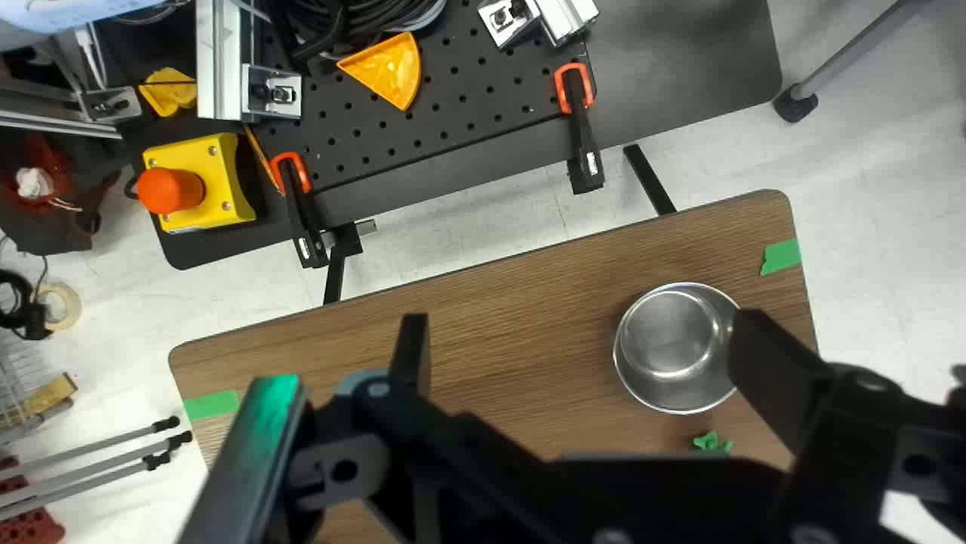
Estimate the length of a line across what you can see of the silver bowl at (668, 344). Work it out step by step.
Real size ~ 12.2 cm
Edges: (671, 414), (677, 282)
Size in the image = sqrt((677 - 671)**2 + (414 - 282)**2) = 132 px
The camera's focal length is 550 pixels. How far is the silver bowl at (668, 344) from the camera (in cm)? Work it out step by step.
Depth = focal length * real size / size in the image = 550 * 12.2 / 132 = 50.8 cm
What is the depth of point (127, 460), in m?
1.213
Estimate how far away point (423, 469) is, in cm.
9.4
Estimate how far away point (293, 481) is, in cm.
9.7
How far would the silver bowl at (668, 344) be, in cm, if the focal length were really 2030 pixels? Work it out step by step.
Depth = focal length * real size / size in the image = 2030 * 12.2 / 132 = 187.6 cm
